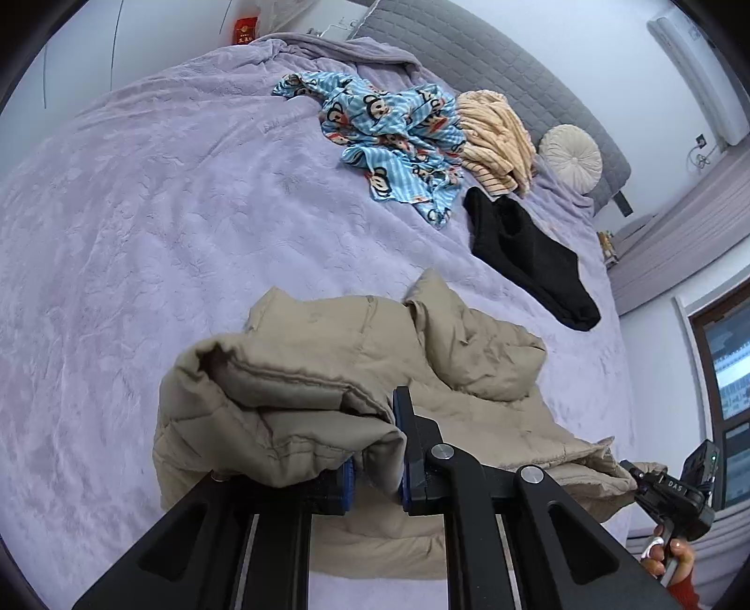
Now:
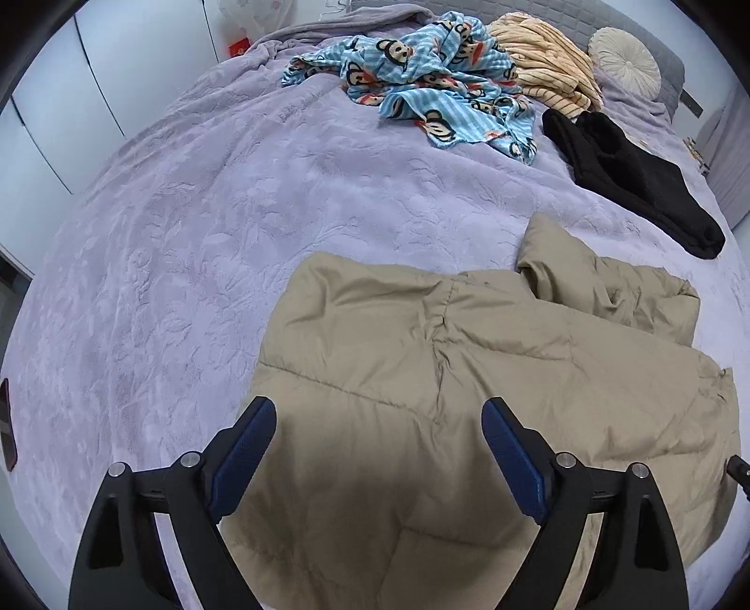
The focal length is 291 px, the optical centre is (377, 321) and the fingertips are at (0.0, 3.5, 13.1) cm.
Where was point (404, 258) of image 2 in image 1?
[328, 277]
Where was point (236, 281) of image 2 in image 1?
[207, 258]
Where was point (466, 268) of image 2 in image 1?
[369, 293]
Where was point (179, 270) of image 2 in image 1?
[158, 233]
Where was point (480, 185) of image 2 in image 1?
[395, 237]
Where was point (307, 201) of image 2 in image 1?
[269, 212]
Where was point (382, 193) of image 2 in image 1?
[325, 224]
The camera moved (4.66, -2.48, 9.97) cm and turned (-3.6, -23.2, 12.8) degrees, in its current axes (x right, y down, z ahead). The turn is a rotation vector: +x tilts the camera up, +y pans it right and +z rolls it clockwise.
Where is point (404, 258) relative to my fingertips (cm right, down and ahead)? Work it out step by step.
In image 1: (328, 277)
Lens distortion: small
Without the rotation = (328, 277) rotated by (3.6, 23.2, -12.8) degrees = (436, 256)
Parallax in x = 436 - 404 = 32 px
Pixels from centre = 436 - 377 = 59 px
Depth = (focal length * move right - pixels from centre * move ahead) / parallax = (291 * 4.66 - 59 * 9.97) / 32 = (1356.06 - 588.23) / 32 = 767.83 / 32 = 24.0 cm
Right of the camera = (x - centre x) * depth / focal length = (404 - 377) * 24.0 / 291 = 2.2 cm
Down from the camera = (y - centre y) * depth / focal length = (258 - 321) * 24.0 / 291 = -5.2 cm
Offset = (right, down, depth) - fingertips = (2.2, -5.2, 24.0) - (0.0, 3.5, 13.1) = (2.2, -8.7, 10.9) cm
Between the fingers? no
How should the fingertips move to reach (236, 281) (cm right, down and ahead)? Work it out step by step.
In image 1: (207, 258)
Lens distortion: too large to triangulate
Estimated depth ~ 24.3 cm
Right of the camera ~ -12.9 cm
Down from the camera ~ -3.6 cm
Offset = (right, down, depth) - fingertips = (-12.9, -3.6, 24.3) - (0.0, 3.5, 13.1) = (-12.9, -7.1, 11.2) cm
Between the fingers? no
